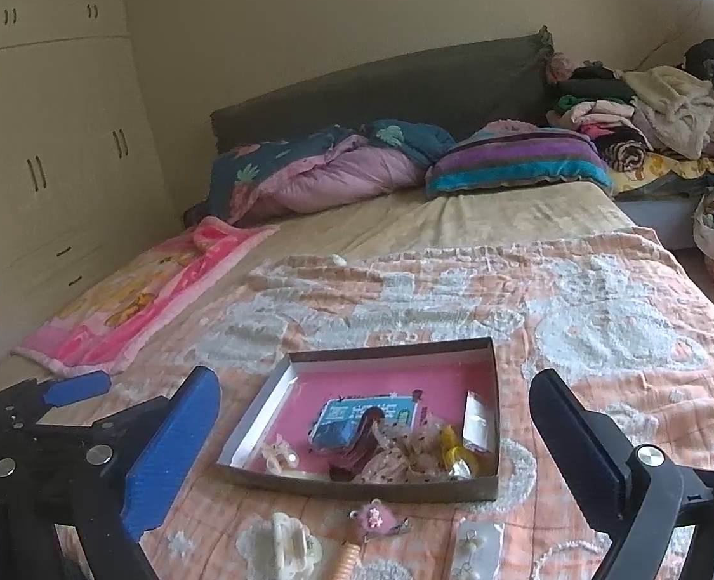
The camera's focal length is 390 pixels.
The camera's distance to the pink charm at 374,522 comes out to 11.9 inches.
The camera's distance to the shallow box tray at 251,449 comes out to 17.8 inches.
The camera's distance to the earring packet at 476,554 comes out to 10.1 inches.
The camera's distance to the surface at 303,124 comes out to 85.5 inches.
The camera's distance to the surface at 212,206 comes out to 62.3 inches.
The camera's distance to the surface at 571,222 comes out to 33.0 inches.
